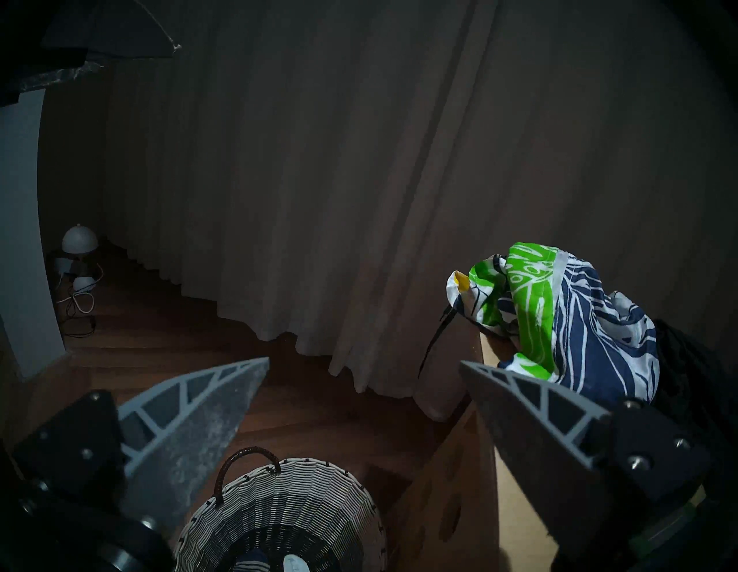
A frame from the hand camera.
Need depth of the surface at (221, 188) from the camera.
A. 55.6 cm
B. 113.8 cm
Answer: B.
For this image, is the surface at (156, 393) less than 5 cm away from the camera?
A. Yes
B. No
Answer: B.
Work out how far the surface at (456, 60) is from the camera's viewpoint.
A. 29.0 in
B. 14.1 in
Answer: A.
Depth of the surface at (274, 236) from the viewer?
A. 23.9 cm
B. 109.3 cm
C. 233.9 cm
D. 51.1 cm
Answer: B.
